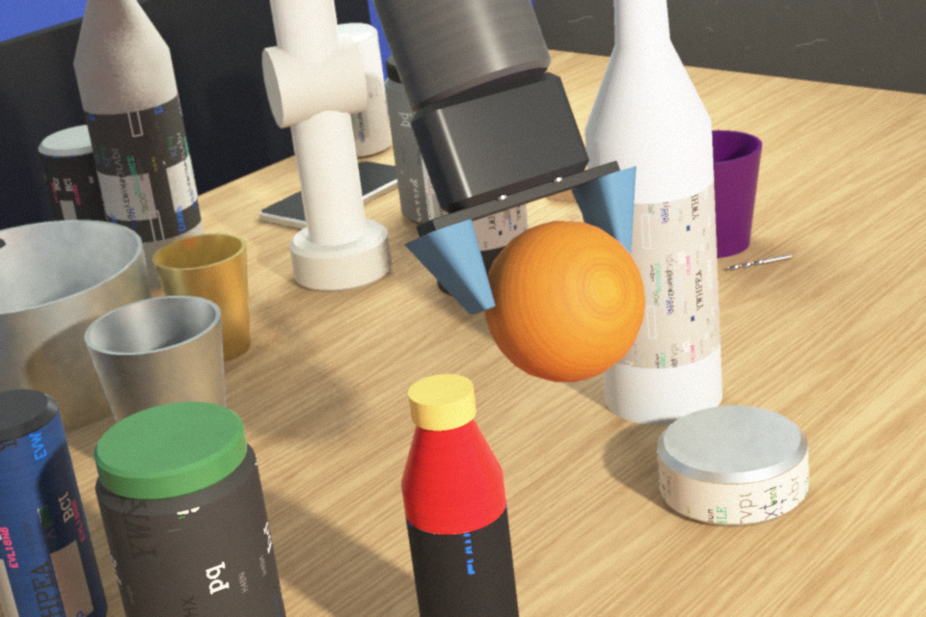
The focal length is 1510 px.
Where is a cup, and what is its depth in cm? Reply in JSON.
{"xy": [211, 281], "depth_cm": 107.3}
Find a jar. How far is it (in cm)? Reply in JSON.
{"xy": [186, 515], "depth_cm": 69.3}
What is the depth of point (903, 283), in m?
1.105
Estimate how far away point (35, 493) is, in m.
0.766
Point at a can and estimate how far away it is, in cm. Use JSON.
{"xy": [733, 466], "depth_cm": 83.5}
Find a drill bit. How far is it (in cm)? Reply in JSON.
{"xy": [761, 262], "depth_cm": 116.1}
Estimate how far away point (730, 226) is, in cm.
116.9
